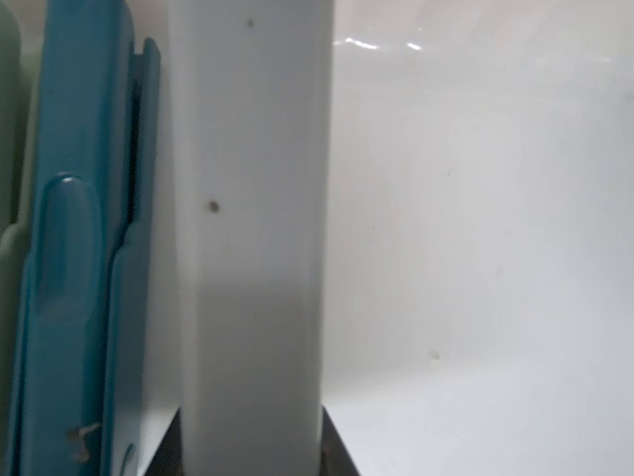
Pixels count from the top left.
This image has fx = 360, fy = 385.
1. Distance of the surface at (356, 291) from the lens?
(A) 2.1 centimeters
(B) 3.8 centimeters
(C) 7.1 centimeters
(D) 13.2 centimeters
(D) 13.2 centimeters
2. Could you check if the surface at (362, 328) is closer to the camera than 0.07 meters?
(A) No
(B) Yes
(A) No
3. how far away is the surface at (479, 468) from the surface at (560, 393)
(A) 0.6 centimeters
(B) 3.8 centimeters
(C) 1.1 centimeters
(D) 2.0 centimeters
(B) 3.8 centimeters
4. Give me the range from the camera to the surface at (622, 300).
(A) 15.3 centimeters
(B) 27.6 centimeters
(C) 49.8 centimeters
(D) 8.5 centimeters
(A) 15.3 centimeters
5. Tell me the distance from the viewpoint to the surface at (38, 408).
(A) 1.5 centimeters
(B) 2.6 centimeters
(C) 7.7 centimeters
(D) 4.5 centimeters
(C) 7.7 centimeters
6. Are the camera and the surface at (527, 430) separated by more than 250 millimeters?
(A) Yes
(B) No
(B) No
